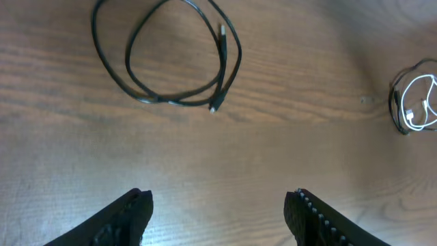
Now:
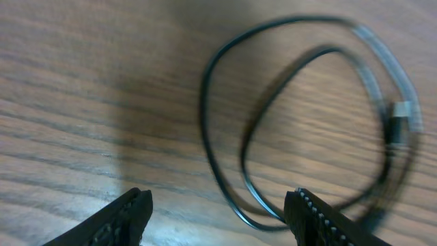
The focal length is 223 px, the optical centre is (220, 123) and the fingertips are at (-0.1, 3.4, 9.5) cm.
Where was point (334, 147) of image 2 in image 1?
[188, 57]
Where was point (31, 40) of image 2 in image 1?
out of view
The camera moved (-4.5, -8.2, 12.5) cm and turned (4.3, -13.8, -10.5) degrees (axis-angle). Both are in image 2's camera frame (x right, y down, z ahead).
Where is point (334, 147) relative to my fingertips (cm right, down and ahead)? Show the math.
Match in image 1: (188, 57)
Lens distortion: small
Corrected for the turn = (188, 57) rotated by (-4.3, 13.8, 10.5) degrees = (253, 75)
Disparity in x = 253 - 334 = -81 px
Pixels from centre = 253 - 220 = 33 px
Depth = (focal length * move right - pixels from centre * move ahead) / disparity = (223 * (-4.5) - 33 * 12.5) / (-81) = (-1003.5 - 412.5) / (-81) = -1416 / (-81) = 17.5 cm
Right of the camera = (x - centre x) * depth / focal length = (334 - 220) * 17.5 / 223 = 8.9 cm
Down from the camera = (y - centre y) * depth / focal length = (147 - 123) * 17.5 / 223 = 1.9 cm
From the fingertips = (right, down, depth) - fingertips = (8.9, 1.9, 17.5) - (-0.1, 3.4, 9.5) = (9.0, -1.5, 8.0) cm
If I closed now, would that point be between the fingertips? no
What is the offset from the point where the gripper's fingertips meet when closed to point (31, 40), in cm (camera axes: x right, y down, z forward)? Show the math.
Match in image 1: out of view, so can't triangulate
Depth ~ 12.1 cm
Right of the camera ~ -10.5 cm
Down from the camera ~ -4.6 cm
From the fingertips = (right, down, depth) - fingertips = (-10.5, -4.6, 12.1) - (-0.1, 3.4, 9.5) = (-10.4, -8.0, 2.6) cm
If I closed now, would that point be between the fingertips? no
